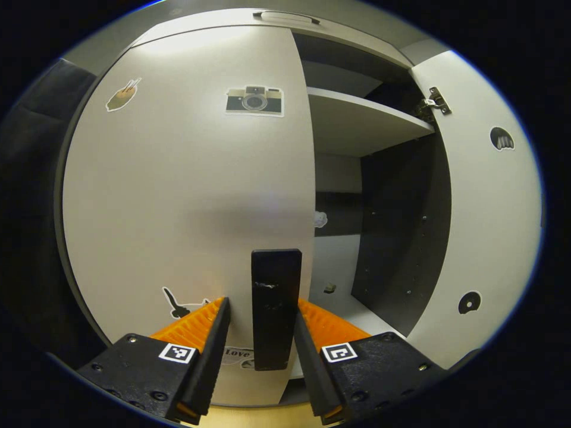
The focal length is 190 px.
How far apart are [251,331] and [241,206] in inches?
4.95

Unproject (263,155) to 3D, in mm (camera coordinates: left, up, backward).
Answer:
(15, 48, -130)

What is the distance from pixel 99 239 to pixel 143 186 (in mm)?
73

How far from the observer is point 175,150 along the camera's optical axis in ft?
0.38

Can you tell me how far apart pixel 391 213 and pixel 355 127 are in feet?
0.70

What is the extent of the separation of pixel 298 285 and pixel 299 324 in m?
0.03

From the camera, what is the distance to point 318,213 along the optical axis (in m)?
0.46

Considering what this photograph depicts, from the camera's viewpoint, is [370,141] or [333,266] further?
[333,266]

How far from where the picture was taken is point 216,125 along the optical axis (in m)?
0.12

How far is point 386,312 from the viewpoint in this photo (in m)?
0.33

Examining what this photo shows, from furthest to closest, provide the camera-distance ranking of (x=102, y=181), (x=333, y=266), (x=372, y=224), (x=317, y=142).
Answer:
(x=333, y=266) → (x=372, y=224) → (x=317, y=142) → (x=102, y=181)

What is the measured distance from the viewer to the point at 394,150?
1.088 ft

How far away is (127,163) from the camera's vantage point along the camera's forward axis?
107 millimetres

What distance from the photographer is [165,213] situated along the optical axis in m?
0.12

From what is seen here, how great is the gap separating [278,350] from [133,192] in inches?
7.03

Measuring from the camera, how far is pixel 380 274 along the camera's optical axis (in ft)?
1.26

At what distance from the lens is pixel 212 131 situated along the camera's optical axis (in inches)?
4.78

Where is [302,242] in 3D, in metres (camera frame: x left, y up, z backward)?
(-0.013, -0.024, -0.139)

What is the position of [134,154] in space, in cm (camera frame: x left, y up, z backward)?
(11.7, 5.5, -10.8)

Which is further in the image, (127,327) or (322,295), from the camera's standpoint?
(322,295)

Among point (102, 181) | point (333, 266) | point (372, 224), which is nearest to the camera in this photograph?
point (102, 181)

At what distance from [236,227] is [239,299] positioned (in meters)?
0.07

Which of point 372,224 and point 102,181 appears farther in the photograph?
point 372,224
